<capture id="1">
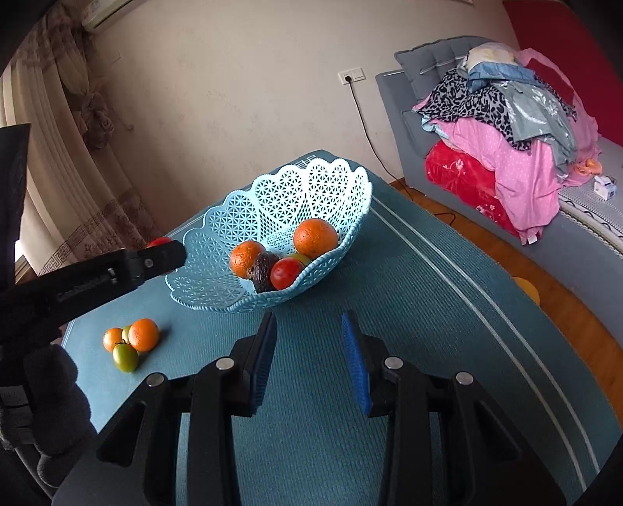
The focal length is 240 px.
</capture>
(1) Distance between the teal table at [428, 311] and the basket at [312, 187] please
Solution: Approximately 19.9 centimeters.
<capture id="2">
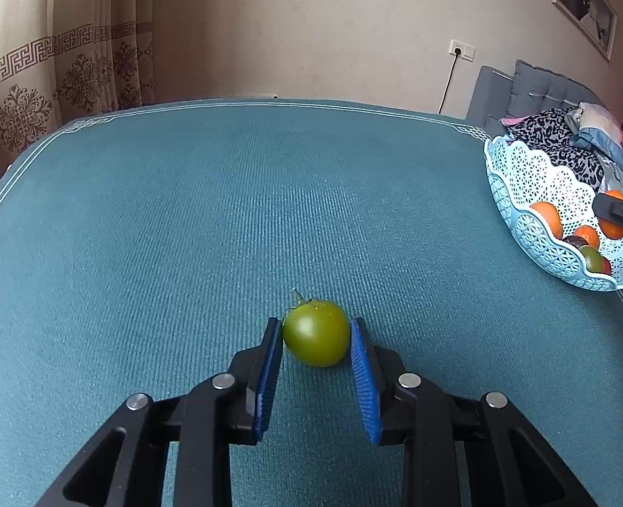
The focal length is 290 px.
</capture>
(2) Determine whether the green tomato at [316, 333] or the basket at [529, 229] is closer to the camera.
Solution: The green tomato is the nearer one.
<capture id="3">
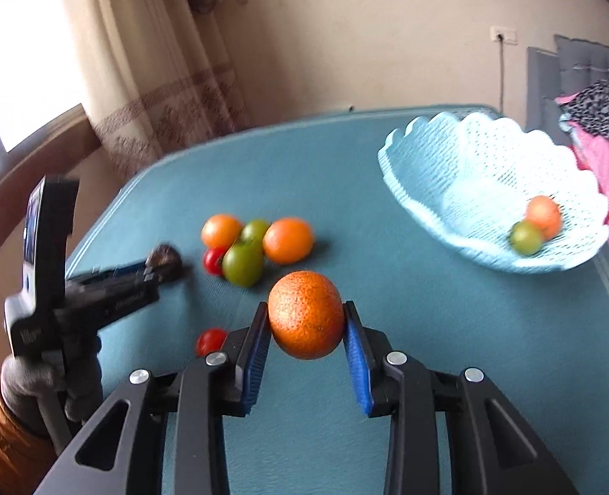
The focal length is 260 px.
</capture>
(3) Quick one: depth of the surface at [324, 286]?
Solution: Around 11.0 centimeters.
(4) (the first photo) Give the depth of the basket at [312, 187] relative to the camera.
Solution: Approximately 28.3 centimeters.
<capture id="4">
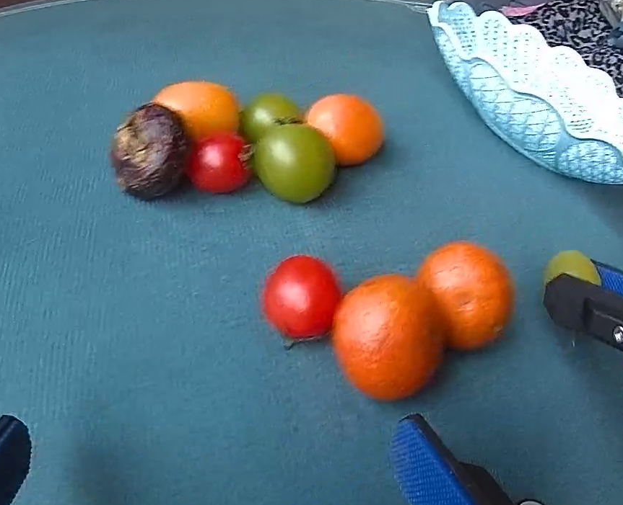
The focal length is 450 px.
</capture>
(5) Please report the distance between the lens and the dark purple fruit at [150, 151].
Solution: 16.6 centimeters, roughly.
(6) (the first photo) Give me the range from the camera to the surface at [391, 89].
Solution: Its depth is about 120.0 centimeters.
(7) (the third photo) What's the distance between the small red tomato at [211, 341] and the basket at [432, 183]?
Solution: They're about 24.1 centimeters apart.
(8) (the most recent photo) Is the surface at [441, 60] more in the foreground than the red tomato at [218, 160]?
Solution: no
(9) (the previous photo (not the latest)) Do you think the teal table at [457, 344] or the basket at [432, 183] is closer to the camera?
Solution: Going with the teal table.
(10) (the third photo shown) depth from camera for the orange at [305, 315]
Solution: The orange at [305, 315] sits about 10.1 centimeters away.
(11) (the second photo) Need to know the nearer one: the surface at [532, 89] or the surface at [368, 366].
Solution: That would be the surface at [368, 366].
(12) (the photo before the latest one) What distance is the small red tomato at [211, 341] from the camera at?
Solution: I'd say 16.5 centimeters.
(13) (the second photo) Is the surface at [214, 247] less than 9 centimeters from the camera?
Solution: no
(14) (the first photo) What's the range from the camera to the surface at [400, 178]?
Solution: Maybe 166.3 centimeters.
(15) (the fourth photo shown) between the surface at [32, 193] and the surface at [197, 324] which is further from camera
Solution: The surface at [32, 193] is further away.
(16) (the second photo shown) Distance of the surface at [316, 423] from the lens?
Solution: Depth: 11.2 centimeters.
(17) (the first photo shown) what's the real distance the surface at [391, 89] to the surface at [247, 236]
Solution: The distance is about 151.2 centimeters.
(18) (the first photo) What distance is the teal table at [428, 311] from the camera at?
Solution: Estimated at 14.8 centimeters.
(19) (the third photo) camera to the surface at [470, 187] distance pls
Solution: Looks like 22.8 centimeters.
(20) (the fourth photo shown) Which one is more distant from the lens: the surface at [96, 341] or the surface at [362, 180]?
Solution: I think the surface at [362, 180].
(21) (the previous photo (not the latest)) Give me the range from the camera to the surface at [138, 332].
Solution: That's 20.7 centimeters.
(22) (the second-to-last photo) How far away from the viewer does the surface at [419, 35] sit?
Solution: I'd say 90.3 centimeters.
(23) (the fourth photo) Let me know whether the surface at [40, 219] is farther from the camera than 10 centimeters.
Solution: yes
